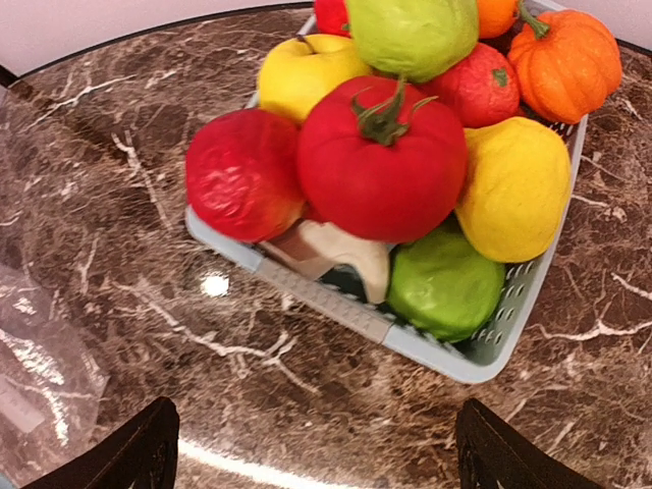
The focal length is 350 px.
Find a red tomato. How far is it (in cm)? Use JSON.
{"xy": [390, 193], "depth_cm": 13.1}
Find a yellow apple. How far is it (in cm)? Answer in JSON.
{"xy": [304, 68], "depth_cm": 17.3}
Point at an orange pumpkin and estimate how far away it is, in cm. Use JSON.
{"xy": [564, 55], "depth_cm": 14.1}
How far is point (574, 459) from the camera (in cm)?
19.4
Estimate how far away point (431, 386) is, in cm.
23.7
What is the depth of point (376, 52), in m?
0.15
